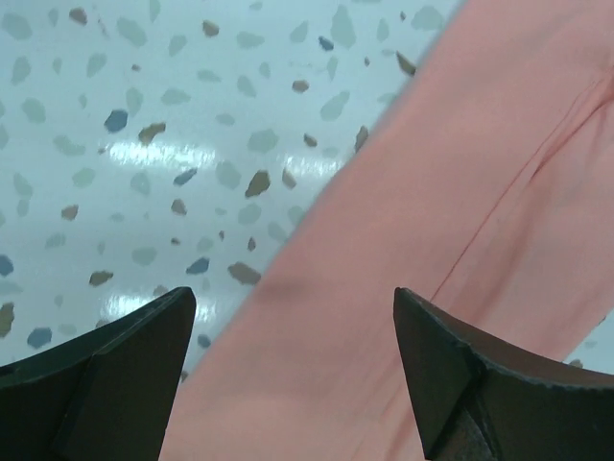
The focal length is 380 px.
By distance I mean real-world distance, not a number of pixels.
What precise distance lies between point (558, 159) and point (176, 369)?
0.268m

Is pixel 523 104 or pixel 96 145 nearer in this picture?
pixel 96 145

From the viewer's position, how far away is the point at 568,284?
261 millimetres

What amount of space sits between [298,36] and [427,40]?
0.278ft

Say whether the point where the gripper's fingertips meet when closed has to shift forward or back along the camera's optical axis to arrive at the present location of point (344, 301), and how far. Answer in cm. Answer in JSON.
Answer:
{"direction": "forward", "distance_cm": 9.9}

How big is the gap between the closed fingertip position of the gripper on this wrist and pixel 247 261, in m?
0.101

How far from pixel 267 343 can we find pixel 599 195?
0.253 meters

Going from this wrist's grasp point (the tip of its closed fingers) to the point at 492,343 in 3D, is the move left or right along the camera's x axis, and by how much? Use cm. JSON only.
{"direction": "right", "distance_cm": 5.2}

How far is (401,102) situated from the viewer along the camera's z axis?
0.245 metres

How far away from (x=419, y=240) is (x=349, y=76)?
0.116 metres

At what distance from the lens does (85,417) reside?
0.076m

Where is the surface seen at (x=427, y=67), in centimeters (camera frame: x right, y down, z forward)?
(7.5, -10.9, 24.5)

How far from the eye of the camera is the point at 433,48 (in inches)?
9.65

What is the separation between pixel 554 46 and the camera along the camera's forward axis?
252 mm

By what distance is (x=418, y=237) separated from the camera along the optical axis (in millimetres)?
246

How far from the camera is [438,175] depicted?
0.246 meters

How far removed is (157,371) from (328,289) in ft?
0.481

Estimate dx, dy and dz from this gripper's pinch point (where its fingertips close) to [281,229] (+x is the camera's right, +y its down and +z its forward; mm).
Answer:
(-12, -27, 96)

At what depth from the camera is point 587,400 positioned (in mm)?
46

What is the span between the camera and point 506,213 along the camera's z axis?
0.251 metres

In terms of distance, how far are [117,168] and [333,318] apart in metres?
0.167

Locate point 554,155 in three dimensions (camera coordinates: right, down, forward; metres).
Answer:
(0.165, -0.054, 0.253)

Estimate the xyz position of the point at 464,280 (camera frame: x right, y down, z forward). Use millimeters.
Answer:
(102, 32, 250)
